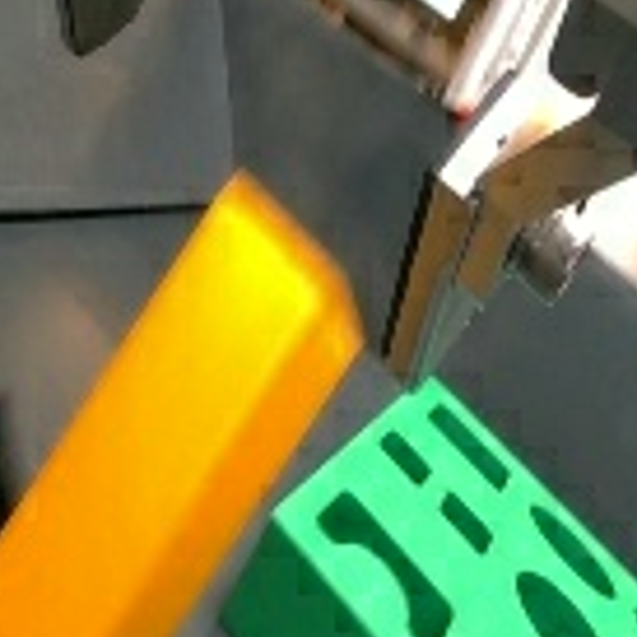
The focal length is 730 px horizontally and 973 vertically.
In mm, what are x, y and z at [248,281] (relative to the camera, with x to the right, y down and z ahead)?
(-15, -6, 155)

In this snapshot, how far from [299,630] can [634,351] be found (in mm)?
353

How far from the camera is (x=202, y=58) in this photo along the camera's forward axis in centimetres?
62.1

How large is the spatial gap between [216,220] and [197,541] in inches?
2.11

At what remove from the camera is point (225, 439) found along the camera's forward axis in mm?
151

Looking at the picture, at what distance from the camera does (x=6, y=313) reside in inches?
14.39

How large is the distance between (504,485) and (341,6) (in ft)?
5.35

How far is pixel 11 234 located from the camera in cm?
41.6

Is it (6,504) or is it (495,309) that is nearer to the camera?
(6,504)

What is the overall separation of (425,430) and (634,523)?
199 mm

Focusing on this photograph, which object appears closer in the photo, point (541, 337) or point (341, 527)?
point (341, 527)

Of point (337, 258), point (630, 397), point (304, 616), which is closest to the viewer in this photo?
point (304, 616)

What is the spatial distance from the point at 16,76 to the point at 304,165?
267 millimetres

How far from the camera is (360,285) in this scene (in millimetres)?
612

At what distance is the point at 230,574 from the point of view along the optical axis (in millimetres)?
341

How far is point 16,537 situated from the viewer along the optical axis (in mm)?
153

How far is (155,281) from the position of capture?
48.2 cm

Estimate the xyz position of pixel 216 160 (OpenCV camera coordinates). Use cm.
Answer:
(-8.9, -10.3, 62.2)

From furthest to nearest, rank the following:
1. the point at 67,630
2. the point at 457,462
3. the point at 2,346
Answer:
the point at 457,462, the point at 2,346, the point at 67,630

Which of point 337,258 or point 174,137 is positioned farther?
point 337,258

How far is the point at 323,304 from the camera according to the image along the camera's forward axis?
15.6 centimetres

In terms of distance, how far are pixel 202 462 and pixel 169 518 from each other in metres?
0.01

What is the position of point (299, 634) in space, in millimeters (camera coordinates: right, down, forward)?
(-8, 97, 301)
